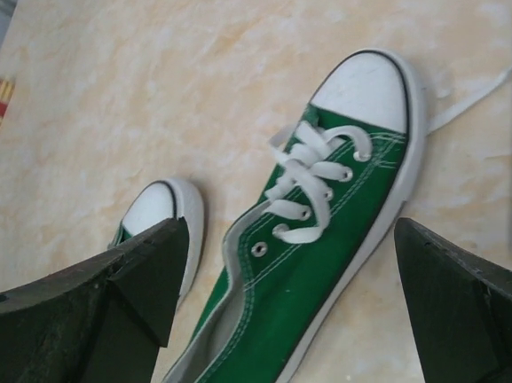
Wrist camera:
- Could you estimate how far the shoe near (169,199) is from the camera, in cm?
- ~31.7 cm.
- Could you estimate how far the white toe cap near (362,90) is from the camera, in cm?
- ~24.9 cm.
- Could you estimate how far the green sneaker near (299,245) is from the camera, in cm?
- ~23.6 cm.
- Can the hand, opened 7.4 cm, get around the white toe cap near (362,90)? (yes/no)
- Yes.
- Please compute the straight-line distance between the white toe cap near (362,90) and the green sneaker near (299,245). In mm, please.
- ~107 mm.
